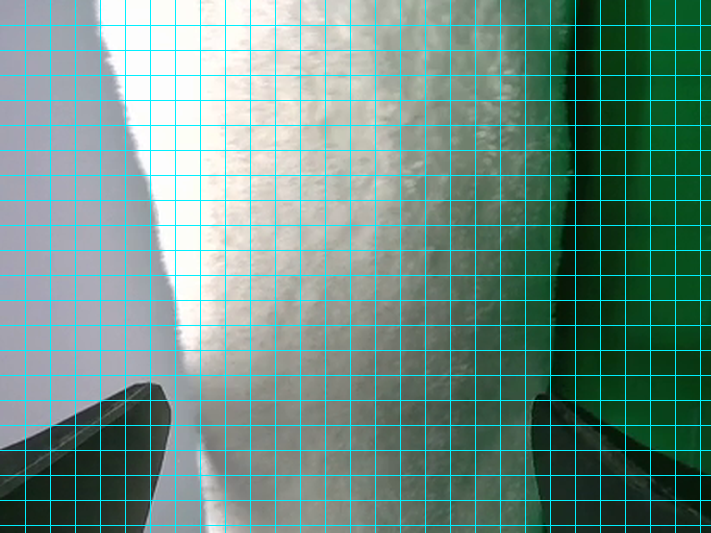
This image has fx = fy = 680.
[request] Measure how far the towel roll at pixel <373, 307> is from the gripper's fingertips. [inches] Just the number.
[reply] 1.3
